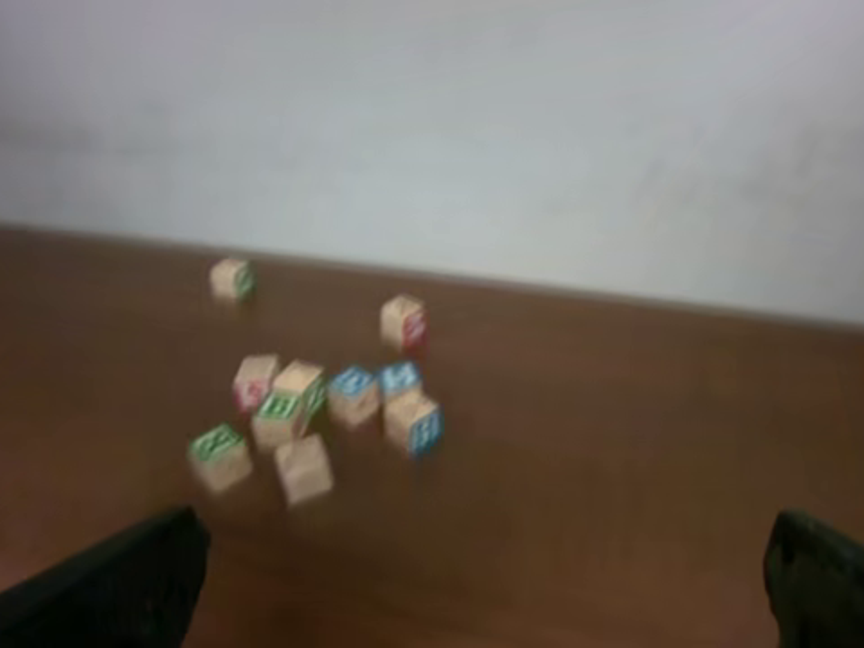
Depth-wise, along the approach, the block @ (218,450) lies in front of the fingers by 26.2 cm.
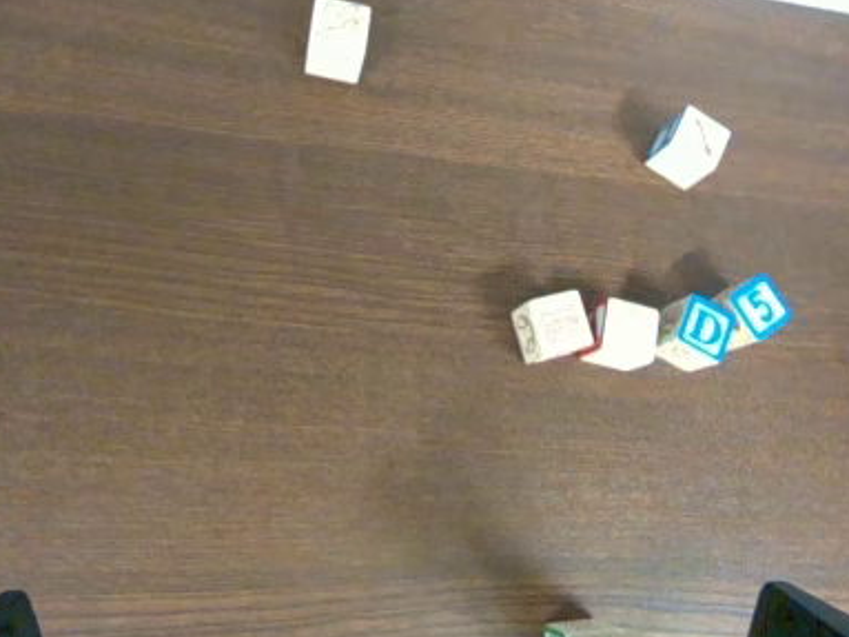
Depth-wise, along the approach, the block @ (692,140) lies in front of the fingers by 36.2 cm.
